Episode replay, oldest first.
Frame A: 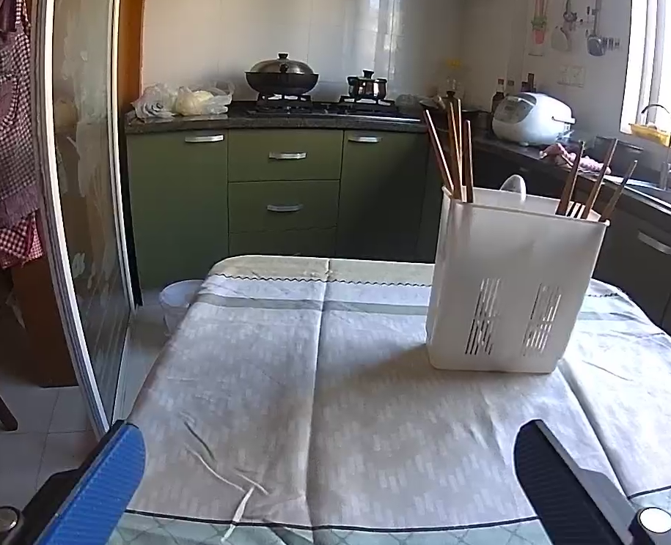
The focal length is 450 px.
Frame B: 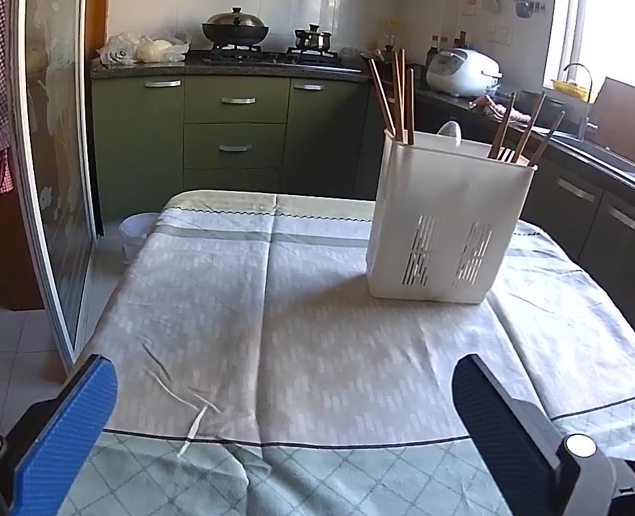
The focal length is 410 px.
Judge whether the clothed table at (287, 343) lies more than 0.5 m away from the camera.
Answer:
No
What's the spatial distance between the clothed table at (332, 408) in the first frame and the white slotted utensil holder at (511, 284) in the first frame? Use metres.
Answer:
0.180
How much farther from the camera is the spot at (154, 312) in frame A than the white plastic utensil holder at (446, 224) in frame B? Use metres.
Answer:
1.434
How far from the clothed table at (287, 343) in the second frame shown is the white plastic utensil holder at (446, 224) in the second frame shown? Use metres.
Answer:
0.178
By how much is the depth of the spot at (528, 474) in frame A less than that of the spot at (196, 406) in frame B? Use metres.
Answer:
0.166
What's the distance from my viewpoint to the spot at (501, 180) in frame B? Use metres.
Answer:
0.339
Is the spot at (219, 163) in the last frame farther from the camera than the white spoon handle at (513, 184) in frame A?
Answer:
Yes
